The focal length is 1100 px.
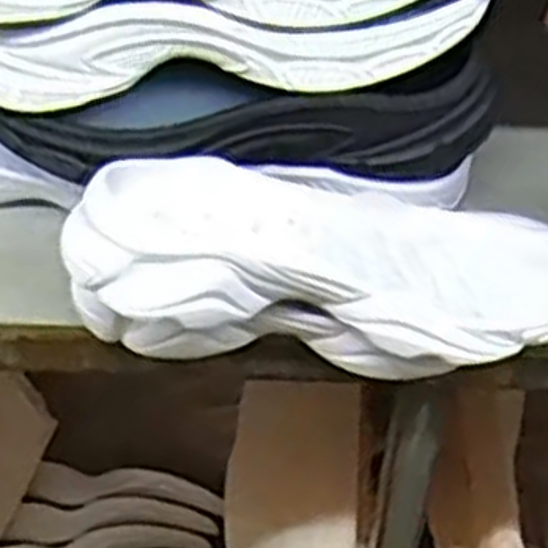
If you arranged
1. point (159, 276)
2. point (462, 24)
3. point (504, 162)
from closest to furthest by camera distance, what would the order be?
1. point (159, 276)
2. point (462, 24)
3. point (504, 162)

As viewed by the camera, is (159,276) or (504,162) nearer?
(159,276)

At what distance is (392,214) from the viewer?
601mm

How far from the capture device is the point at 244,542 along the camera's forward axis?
3.740 ft

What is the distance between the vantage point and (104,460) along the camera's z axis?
1.335 meters

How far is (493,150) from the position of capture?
2.382 ft

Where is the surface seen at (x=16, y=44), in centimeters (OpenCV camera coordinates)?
(-13.6, -12.0, 58.8)

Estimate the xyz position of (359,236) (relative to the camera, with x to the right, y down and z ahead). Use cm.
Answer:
(4.5, -1.9, 58.6)

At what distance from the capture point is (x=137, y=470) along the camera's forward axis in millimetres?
1312

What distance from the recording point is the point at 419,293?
0.562 metres

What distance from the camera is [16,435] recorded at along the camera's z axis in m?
1.289

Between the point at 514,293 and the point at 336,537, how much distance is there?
47.8 centimetres

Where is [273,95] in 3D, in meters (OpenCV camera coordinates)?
(-0.001, -0.096, 0.605)

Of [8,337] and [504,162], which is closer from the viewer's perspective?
[8,337]

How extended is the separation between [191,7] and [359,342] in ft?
0.637

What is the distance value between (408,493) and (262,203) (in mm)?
249

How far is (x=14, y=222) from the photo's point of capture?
2.176ft

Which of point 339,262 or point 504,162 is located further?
point 504,162

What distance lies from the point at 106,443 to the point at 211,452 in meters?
0.131

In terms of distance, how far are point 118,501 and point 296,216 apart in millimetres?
796

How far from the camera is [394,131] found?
61.2cm

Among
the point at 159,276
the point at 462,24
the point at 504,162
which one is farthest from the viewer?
the point at 504,162

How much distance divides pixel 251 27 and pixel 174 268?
0.490 ft
